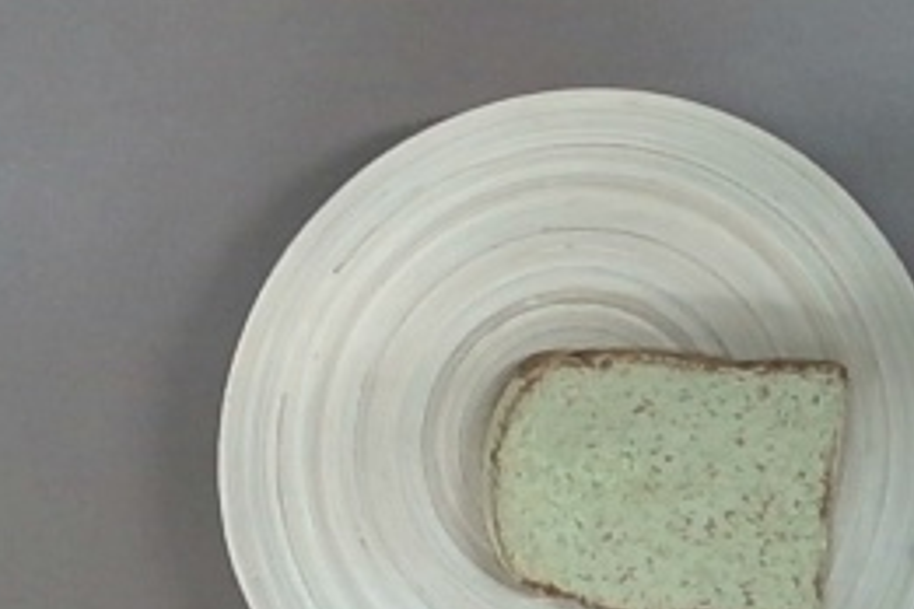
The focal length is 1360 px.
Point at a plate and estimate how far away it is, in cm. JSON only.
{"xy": [358, 460], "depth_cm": 56.7}
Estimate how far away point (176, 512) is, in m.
0.585
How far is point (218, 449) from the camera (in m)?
0.541
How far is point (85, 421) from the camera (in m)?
0.578
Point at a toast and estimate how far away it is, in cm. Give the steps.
Position in the image: (674, 488)
Opposite edges: (489, 464), (833, 504)
Apparent span = √((833 - 489)² + (504 - 464)²) = 346 px
Actual span ≈ 14.2 cm
Depth = focal length × actual span / apparent span = 1360 × 14.2 / 346 = 55.8 cm
